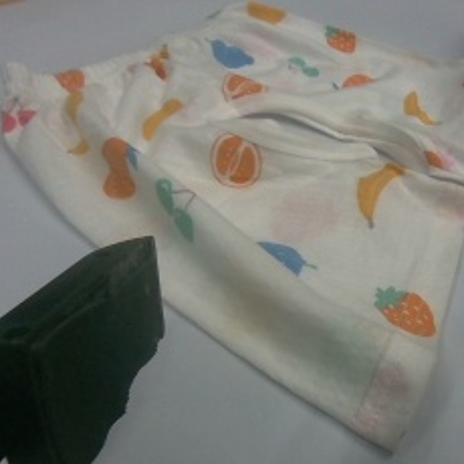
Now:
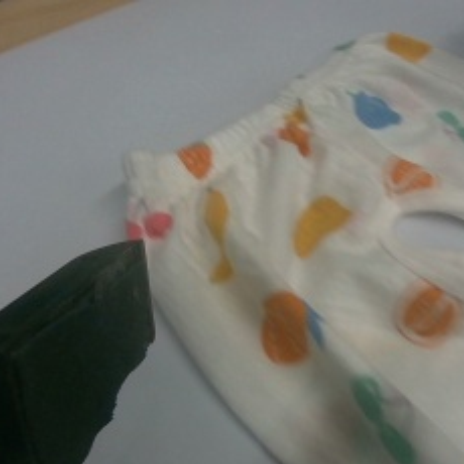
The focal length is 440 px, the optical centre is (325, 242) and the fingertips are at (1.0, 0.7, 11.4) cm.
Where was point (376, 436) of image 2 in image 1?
[173, 224]
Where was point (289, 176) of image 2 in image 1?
[145, 89]
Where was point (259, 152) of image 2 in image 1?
[125, 77]
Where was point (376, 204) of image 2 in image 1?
[213, 104]
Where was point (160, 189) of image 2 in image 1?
[33, 93]
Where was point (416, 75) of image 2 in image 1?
[272, 33]
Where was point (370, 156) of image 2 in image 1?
[214, 75]
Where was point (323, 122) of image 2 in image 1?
[182, 57]
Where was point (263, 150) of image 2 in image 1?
[128, 75]
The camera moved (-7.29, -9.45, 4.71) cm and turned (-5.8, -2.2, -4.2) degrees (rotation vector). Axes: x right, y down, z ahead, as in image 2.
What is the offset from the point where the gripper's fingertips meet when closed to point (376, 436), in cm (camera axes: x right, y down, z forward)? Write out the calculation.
In image 1: (173, 224)
Lens distortion: small
With the camera's turn undone = (173, 224) rotated by (5.8, 2.2, 4.2) degrees = (194, 169)
Parallax in y = 169 - 436 = -267 px
Pixels from centre = 169 - 242 = -73 px
Depth = (focal length × move down - pixels from centre × move ahead) / parallax = (440 × (-9.45) - (-73) × 4.71) / (-267) = (-4158 - (-343.83)) / (-267) = -3814.17 / (-267) = 14.3 cm
Right of the camera = (x - centre x) × depth / focal length = (376 - 325) × 14.3 / 440 = 1.7 cm
Down from the camera = (y - centre y) × depth / focal length = (436 - 242) × 14.3 / 440 = 6.3 cm
From the fingertips = (right, down, depth) - fingertips = (1.7, 6.3, 14.3) - (1.0, 0.7, 11.4) = (0.7, 5.6, 2.9) cm
Would closing now pinch that exact spot? no
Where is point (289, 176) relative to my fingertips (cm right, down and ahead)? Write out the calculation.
In image 1: (145, 89)
Lens distortion: small
With the camera's turn undone = (145, 89) rotated by (5.8, 2.2, 4.2) degrees = (171, 27)
Parallax in y = 27 - 176 = -149 px
Pixels from centre = 27 - 242 = -215 px
Depth = (focal length × move down - pixels from centre × move ahead) / parallax = (440 × (-9.45) - (-215) × 4.71) / (-149) = (-4158 - (-1012.65)) / (-149) = -3145.35 / (-149) = 21.1 cm
Right of the camera = (x - centre x) × depth / focal length = (289 - 325) × 21.1 / 440 = -1.7 cm
Down from the camera = (y - centre y) × depth / focal length = (176 - 242) × 21.1 / 440 = -3.2 cm
From the fingertips = (right, down, depth) - fingertips = (-1.7, -3.2, 21.1) - (1.0, 0.7, 11.4) = (-2.7, -3.9, 9.7) cm
Would closing now pinch that exact spot? no
